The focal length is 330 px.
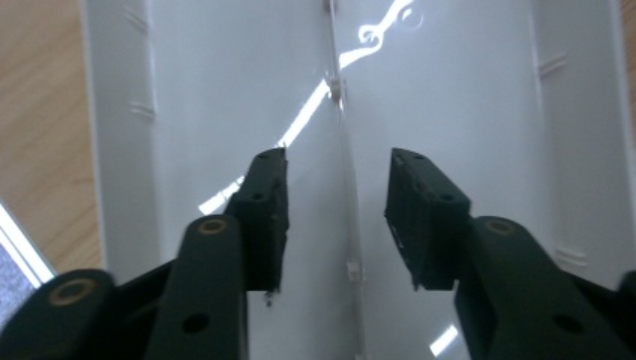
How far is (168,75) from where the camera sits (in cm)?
13.7

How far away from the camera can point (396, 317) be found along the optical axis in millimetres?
134

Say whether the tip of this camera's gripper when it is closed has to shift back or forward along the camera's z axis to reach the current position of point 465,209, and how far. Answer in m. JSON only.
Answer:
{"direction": "back", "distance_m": 0.040}

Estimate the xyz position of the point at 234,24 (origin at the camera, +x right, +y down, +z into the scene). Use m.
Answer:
(-0.035, -0.065, 0.135)

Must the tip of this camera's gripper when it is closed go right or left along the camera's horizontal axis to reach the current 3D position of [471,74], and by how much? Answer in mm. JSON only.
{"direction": "right", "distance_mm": 52}

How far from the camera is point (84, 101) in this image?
0.454ft

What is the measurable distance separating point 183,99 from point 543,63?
147 millimetres

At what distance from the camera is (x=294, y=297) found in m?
0.136

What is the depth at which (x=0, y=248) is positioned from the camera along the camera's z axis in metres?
0.138

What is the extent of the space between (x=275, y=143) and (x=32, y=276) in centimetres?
11.9

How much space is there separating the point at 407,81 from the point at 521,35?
0.049 m

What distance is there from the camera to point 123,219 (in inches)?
4.98

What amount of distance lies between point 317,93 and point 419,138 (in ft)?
0.149

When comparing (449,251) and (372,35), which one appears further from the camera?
(372,35)

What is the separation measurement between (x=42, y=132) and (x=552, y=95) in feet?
0.697

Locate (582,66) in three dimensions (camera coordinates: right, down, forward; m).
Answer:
(0.105, -0.045, 0.128)

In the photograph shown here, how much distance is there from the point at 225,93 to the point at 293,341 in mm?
108

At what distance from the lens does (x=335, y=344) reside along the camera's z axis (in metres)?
0.136

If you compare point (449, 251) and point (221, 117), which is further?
point (221, 117)

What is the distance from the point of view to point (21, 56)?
139 millimetres

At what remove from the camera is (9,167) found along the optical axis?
0.458ft

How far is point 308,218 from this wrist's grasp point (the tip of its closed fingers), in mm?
31

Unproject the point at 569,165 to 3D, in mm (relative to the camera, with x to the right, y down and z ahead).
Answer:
(99, -6, 128)

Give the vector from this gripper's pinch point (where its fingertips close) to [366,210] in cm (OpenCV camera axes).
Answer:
(1.0, 1.1, 2.2)

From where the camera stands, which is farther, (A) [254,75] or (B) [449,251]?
(A) [254,75]
